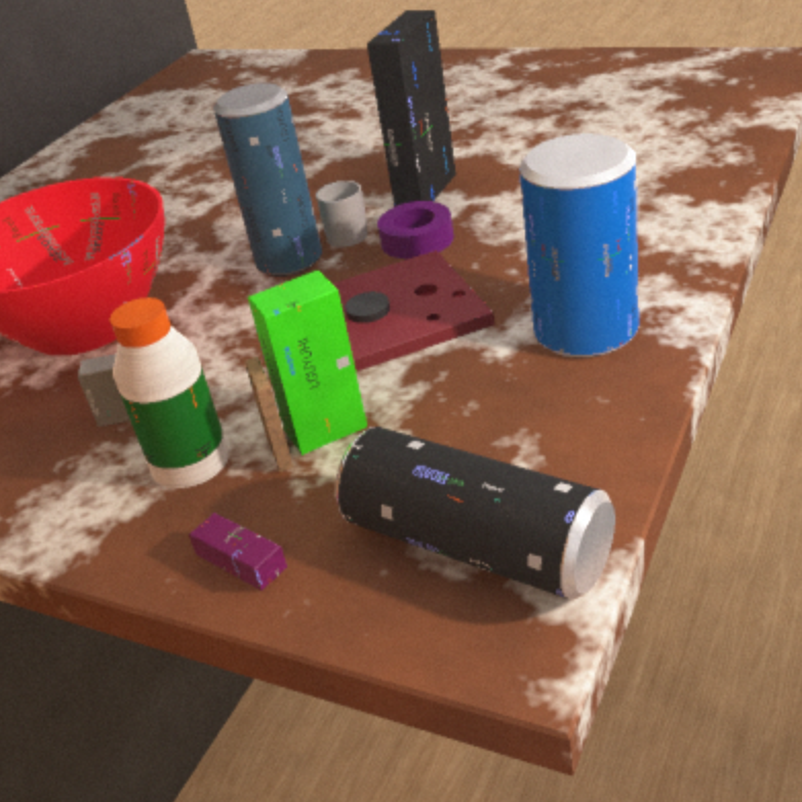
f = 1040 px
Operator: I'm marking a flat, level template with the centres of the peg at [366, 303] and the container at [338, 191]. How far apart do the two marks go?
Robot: 13.4 cm
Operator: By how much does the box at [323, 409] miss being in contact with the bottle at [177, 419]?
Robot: 3.6 cm
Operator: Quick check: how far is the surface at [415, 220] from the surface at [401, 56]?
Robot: 12.2 cm
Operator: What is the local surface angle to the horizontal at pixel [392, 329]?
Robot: 0°
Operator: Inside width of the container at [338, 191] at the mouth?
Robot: 3.2 cm
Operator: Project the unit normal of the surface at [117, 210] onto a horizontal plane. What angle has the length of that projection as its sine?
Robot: 68°
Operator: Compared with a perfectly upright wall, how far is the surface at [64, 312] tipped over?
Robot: 24°
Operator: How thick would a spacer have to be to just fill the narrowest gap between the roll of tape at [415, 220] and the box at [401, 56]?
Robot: 1.4 cm
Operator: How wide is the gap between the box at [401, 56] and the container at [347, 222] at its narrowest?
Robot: 3.1 cm
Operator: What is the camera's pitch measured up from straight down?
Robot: 54°
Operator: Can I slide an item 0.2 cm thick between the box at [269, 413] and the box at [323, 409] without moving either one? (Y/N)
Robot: Y
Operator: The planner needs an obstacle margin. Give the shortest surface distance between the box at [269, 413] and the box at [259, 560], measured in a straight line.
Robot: 5.4 cm
